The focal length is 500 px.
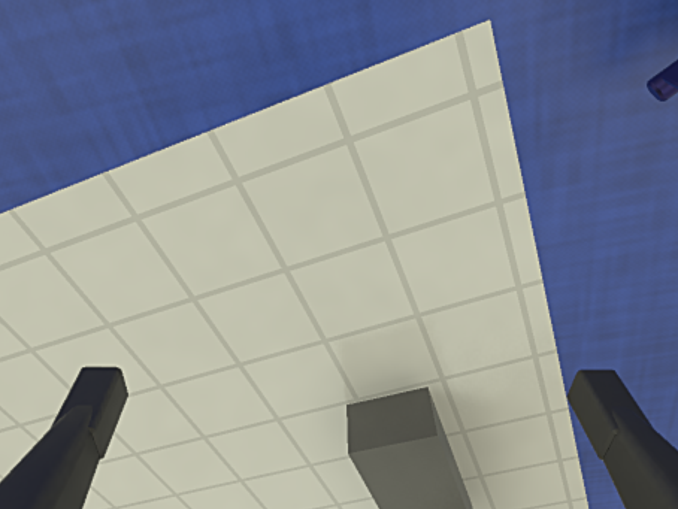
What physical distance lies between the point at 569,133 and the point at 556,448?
4.36 inches

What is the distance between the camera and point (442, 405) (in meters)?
0.156

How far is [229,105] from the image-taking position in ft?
0.334

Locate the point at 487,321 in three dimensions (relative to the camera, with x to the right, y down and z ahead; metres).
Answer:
(0.039, 0.018, 0.136)

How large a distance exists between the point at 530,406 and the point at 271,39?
12.9cm

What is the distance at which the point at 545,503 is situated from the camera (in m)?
0.188

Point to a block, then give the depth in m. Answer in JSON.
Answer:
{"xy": [408, 461], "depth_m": 0.144}

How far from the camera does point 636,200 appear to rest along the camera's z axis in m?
0.116

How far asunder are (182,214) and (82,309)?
43mm

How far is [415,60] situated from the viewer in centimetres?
9.7

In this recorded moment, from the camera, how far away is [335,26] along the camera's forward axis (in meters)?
0.093

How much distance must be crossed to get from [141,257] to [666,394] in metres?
0.155

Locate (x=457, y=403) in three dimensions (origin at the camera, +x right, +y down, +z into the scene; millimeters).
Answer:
(36, 45, 156)

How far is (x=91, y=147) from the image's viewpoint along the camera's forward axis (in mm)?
106

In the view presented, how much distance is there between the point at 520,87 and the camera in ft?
0.330
